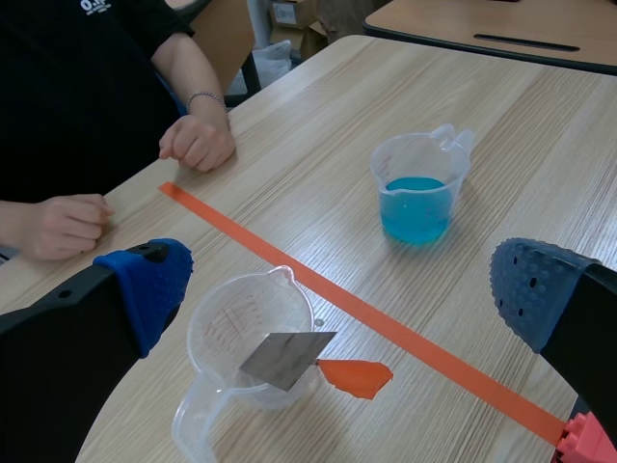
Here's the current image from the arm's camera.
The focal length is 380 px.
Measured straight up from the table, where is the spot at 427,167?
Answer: 1.7in
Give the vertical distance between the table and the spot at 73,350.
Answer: 10.4in
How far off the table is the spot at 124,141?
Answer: 1.4in
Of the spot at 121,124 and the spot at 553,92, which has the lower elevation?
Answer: the spot at 553,92
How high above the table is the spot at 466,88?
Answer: 0.0in
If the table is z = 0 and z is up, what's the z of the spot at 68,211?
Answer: 2.4in
